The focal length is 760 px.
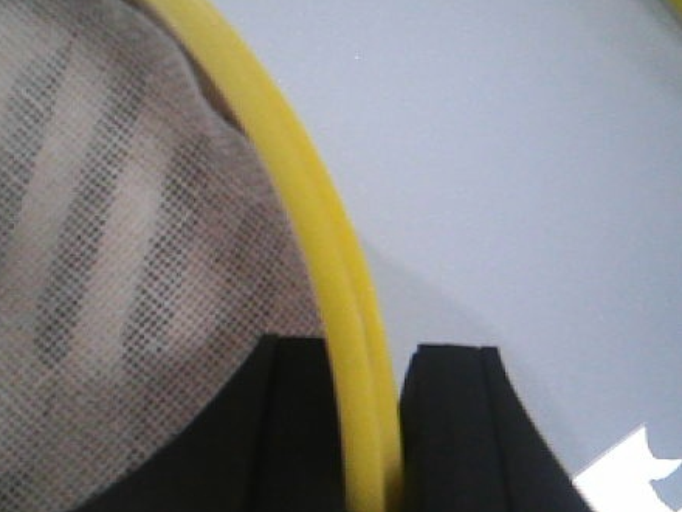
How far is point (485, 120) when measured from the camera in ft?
0.80

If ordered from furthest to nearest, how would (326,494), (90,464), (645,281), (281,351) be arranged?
1. (645,281)
2. (90,464)
3. (281,351)
4. (326,494)

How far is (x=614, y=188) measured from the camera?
0.24m

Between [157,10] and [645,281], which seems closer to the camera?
[157,10]

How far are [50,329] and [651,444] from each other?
0.565ft

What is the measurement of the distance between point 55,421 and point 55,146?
0.163 ft

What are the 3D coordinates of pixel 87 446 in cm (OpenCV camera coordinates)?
(-4.5, 3.4, 14.0)

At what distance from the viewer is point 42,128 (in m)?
0.14

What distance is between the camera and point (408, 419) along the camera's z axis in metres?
0.10

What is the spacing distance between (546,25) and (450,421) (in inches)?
7.51

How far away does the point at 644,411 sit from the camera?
227mm

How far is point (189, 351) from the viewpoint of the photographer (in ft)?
0.46

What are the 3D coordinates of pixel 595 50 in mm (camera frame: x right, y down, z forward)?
(85, -69, 249)

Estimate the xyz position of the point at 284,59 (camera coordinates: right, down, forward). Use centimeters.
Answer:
(-1.8, -6.3, 24.5)

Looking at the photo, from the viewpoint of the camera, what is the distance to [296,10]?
0.25m

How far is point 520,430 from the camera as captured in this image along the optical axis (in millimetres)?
94

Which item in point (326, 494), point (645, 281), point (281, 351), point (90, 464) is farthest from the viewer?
point (645, 281)

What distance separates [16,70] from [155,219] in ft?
0.13

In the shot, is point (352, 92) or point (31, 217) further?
point (352, 92)

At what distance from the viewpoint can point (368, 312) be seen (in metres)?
0.09

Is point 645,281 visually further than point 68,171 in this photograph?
Yes

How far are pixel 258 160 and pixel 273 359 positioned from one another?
43 mm

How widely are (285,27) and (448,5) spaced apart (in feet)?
0.18
